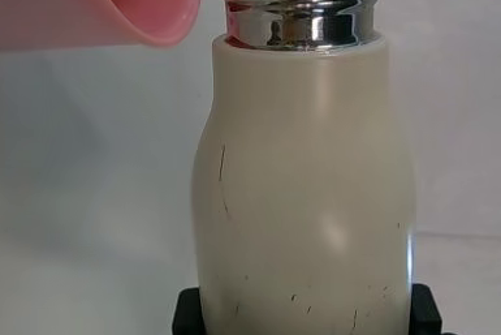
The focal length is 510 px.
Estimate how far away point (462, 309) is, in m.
0.552
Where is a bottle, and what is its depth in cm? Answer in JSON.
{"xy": [302, 184], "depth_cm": 13.0}
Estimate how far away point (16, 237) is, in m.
0.192
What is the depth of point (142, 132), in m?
0.279
